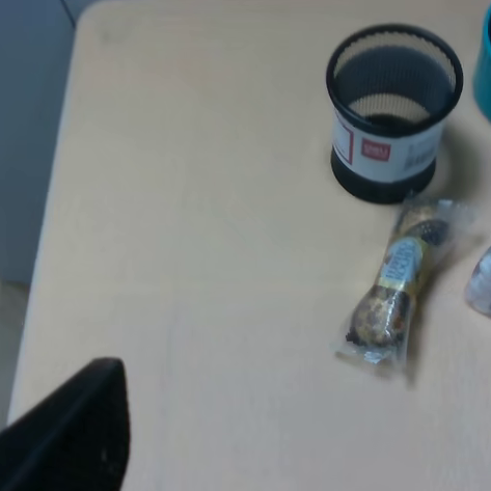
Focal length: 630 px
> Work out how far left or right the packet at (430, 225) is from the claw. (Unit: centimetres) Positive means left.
-9
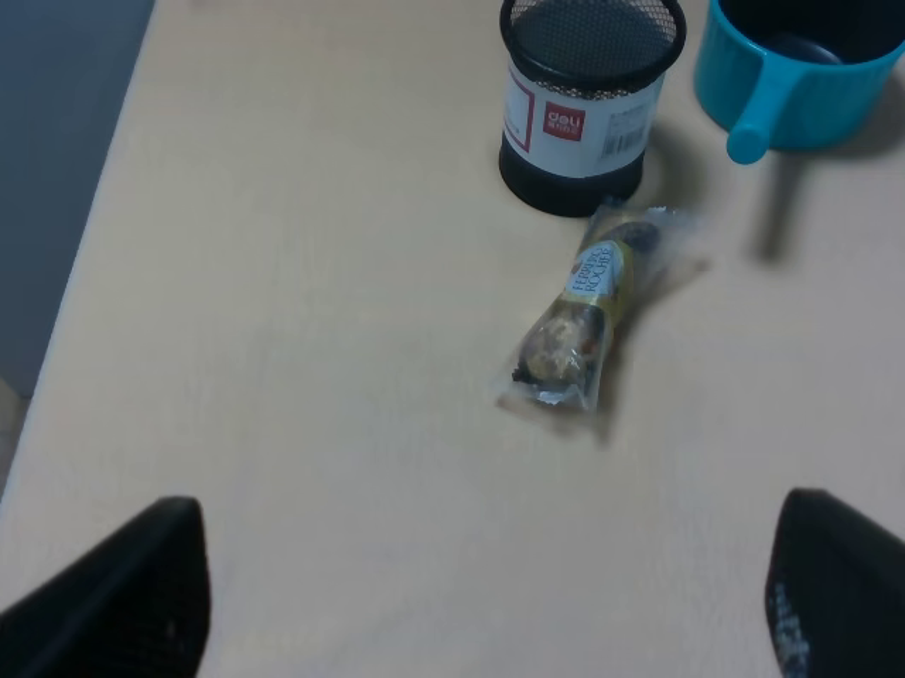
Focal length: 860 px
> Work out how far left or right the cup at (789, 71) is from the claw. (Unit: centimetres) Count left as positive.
-16
